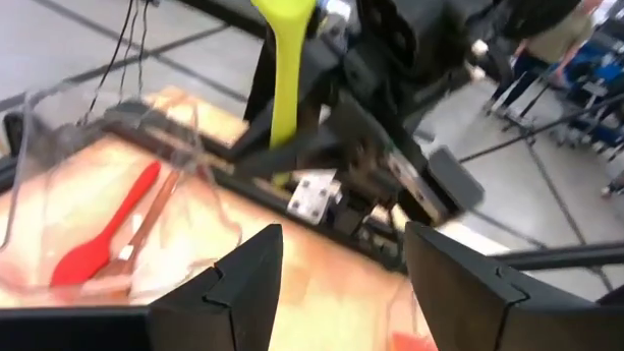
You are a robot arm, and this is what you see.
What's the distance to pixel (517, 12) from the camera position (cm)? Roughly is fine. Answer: about 18 cm
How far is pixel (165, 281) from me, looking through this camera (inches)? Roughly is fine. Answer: about 13 in
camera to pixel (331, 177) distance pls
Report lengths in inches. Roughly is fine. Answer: about 21 in
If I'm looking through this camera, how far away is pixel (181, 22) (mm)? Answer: about 2982 mm
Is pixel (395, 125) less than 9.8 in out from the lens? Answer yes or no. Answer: yes
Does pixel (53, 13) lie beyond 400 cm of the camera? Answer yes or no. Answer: no
